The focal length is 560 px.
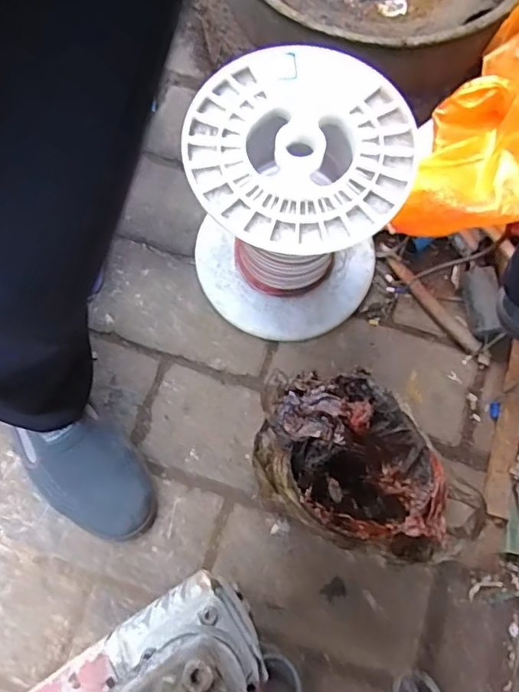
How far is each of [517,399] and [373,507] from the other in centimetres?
24.0

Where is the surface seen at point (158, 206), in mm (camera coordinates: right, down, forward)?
(-132, -182, 724)

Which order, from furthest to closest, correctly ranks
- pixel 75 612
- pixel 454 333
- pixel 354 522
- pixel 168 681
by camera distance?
pixel 454 333 > pixel 75 612 > pixel 354 522 > pixel 168 681

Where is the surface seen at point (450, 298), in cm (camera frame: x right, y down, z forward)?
(23.6, -5.8, 68.6)

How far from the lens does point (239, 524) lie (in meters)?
0.611

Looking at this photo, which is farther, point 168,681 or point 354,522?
point 354,522

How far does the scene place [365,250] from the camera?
27.10 inches

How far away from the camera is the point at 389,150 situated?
0.483 metres

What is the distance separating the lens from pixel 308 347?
671 millimetres

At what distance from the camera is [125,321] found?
2.222 feet

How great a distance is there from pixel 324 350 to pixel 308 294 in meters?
0.071

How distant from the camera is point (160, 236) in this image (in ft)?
2.401

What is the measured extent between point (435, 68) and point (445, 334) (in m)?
0.310

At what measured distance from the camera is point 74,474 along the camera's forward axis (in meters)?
0.572

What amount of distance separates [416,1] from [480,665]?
0.763 m

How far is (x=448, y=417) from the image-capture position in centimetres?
64.9

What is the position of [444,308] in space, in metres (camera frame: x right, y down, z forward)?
(0.227, -0.046, 0.683)

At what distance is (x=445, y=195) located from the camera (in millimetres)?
602

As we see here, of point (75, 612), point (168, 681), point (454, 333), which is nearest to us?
point (168, 681)

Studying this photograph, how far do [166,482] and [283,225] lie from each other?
1.065 feet

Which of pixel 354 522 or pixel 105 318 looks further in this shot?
pixel 105 318

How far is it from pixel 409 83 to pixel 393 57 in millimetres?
44

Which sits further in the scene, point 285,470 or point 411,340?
point 411,340
